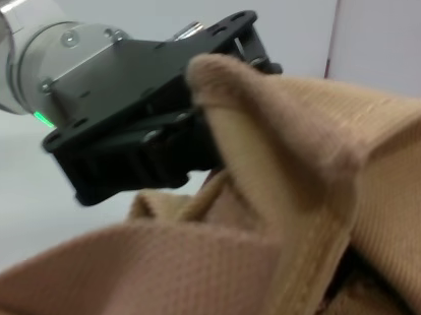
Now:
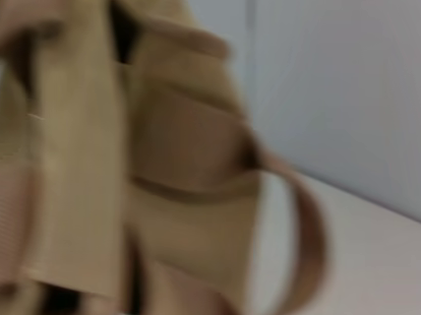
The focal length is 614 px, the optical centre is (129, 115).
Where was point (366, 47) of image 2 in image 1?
out of view
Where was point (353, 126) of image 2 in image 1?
out of view
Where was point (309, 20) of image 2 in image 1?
out of view
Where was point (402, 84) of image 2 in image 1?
out of view
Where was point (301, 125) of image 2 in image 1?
out of view
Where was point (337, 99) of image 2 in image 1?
out of view
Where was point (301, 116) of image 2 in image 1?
out of view
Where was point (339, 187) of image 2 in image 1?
out of view
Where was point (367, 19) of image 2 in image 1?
out of view
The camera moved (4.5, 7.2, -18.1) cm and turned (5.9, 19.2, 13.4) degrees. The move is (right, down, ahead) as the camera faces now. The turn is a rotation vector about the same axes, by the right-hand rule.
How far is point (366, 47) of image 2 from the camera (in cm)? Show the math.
In image 1: out of view, so can't triangulate
Depth by eye ≈ 66.2 cm
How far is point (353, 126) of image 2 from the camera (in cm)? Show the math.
In image 1: out of view, so can't triangulate
Depth by eye ≈ 70.2 cm
